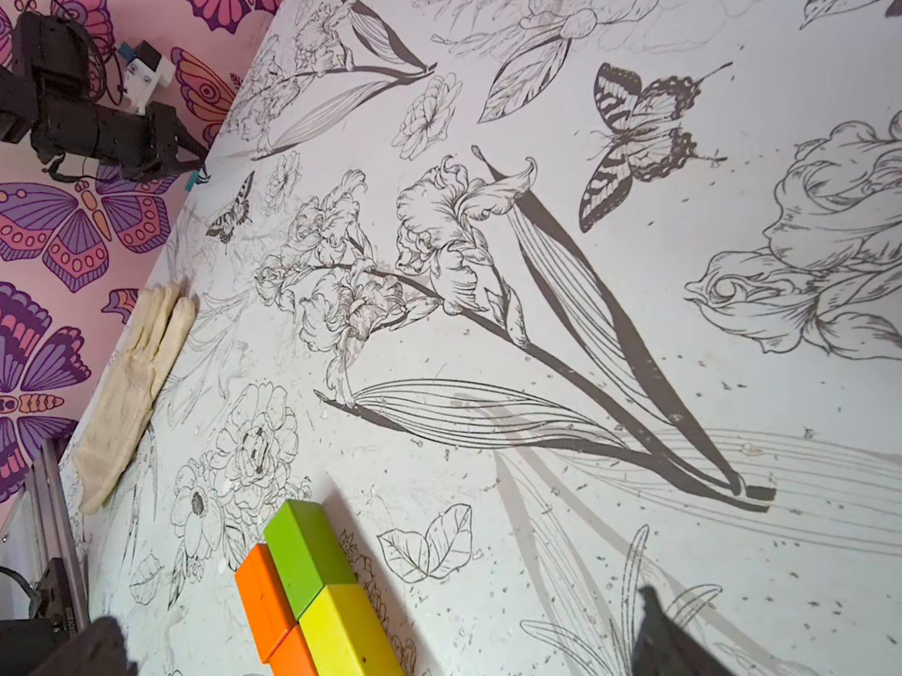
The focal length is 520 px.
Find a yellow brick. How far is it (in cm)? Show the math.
Pixel: (355, 660)
Edges: (316, 668), (388, 641)
Span in the image = sqrt((388 - 316)^2 + (668 - 641)^2) = 77 px
Real span: about 4.0 cm
Depth = focal length * real span / span in the image = 520 * 4.0 / 77 = 27.0 cm
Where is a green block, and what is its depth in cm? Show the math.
Pixel: (308, 557)
Edges: (282, 506), (321, 589)
Span in the image = sqrt((321 - 282)^2 + (589 - 506)^2) = 92 px
Real span: about 5.5 cm
Depth = focal length * real span / span in the image = 520 * 5.5 / 92 = 31.1 cm
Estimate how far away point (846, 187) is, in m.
0.207
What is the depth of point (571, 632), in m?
0.228
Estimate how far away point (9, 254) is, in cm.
64.9
